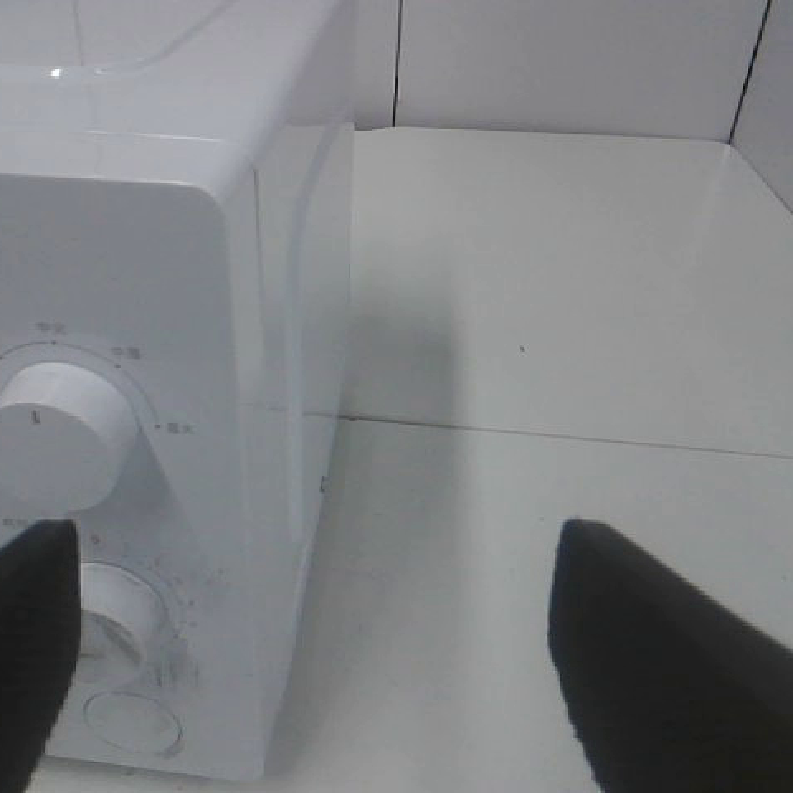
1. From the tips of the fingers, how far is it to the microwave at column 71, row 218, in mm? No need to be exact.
114 mm
